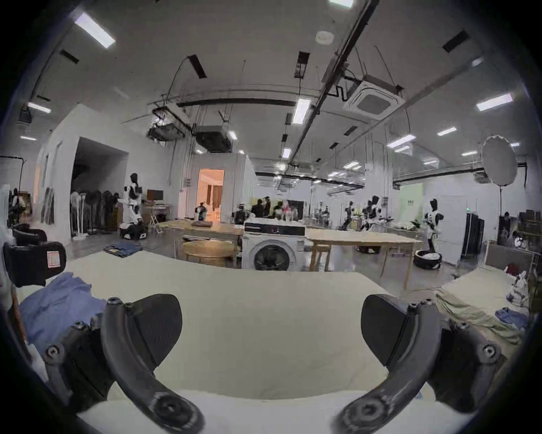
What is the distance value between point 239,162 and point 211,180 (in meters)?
1.44

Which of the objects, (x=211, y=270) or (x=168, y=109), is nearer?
(x=211, y=270)

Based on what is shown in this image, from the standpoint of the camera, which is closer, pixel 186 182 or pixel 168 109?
pixel 168 109

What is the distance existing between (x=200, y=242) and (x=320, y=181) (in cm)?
692.4

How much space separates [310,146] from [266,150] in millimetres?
2450

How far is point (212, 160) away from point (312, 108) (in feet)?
14.46

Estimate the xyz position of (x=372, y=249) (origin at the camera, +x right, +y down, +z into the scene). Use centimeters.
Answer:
(265.9, 85.2, 360.5)

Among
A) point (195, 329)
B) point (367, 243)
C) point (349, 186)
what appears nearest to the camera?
point (195, 329)

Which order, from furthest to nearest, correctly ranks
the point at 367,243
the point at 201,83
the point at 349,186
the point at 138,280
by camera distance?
the point at 349,186
the point at 201,83
the point at 367,243
the point at 138,280

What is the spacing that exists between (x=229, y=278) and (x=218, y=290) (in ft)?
0.54

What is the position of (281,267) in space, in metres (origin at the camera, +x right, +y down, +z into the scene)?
(0.106, 0.498, 1.527)

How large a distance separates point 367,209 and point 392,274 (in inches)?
87.37

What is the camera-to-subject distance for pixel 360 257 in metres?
3.40

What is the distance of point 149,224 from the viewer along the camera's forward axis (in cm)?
379.3

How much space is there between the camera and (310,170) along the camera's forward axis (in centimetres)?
808.3

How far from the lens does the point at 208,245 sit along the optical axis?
1.99 meters

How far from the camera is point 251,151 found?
8178 mm

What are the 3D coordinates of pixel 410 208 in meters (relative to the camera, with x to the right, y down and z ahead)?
(4.185, -0.242, 3.633)

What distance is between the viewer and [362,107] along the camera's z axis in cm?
248.1

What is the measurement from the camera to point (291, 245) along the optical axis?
148.0 centimetres

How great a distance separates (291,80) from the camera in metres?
3.79

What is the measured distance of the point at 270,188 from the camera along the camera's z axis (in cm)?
803.2

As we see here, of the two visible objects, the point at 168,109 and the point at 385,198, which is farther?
the point at 385,198
